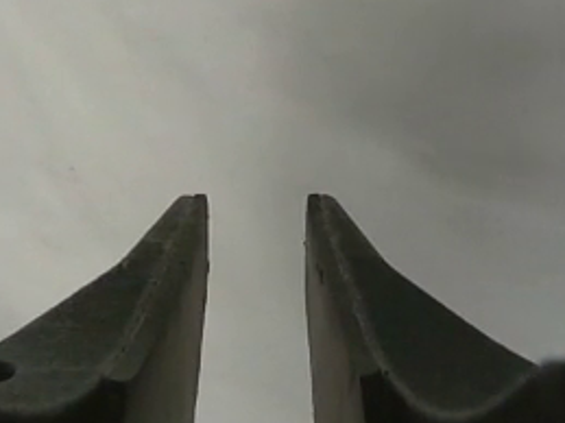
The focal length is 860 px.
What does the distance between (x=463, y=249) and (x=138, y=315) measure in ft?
0.35

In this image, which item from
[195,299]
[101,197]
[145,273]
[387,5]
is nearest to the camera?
[145,273]

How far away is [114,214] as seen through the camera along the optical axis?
218mm

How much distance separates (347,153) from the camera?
0.18 m

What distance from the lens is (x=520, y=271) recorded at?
0.18 m

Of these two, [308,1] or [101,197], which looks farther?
[101,197]

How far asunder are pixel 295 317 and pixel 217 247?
26mm

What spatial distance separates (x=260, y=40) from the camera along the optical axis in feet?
0.57

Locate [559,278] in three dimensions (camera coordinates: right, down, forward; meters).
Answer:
(0.057, 0.013, 0.180)

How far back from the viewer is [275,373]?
0.745 ft

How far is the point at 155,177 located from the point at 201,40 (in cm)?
4.1

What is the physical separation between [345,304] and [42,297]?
16.8 cm

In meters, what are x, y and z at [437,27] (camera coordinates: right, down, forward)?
(0.029, -0.035, 0.159)

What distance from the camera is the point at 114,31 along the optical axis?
18.7cm

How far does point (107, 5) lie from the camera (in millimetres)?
184

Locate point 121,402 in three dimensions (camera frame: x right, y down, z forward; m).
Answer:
(-0.012, 0.015, 0.068)

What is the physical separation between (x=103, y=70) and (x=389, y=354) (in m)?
0.13

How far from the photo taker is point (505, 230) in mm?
178

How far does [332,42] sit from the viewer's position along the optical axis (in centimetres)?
16.9

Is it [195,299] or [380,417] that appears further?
[195,299]

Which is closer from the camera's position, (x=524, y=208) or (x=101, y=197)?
(x=524, y=208)

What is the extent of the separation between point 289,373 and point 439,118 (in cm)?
8.6

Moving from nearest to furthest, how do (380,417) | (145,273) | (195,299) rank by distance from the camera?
(380,417)
(145,273)
(195,299)
